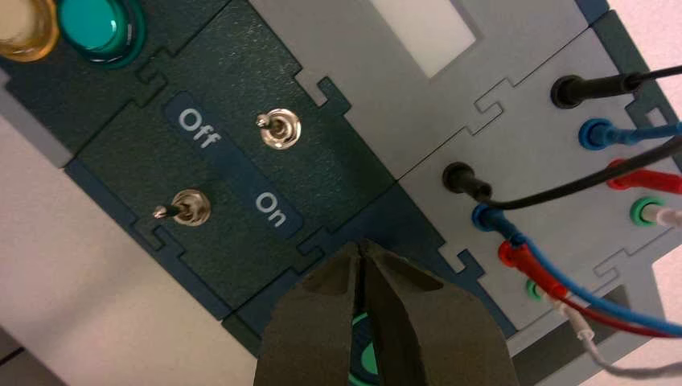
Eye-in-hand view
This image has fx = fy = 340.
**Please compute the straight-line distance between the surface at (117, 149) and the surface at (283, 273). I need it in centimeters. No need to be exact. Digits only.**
9

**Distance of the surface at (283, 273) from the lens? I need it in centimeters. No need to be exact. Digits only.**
16

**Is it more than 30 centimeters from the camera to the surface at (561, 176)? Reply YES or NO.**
NO

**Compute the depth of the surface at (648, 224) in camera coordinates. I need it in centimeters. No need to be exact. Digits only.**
15

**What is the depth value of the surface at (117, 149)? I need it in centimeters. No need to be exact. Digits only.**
15

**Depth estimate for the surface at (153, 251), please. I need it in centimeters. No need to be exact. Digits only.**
16

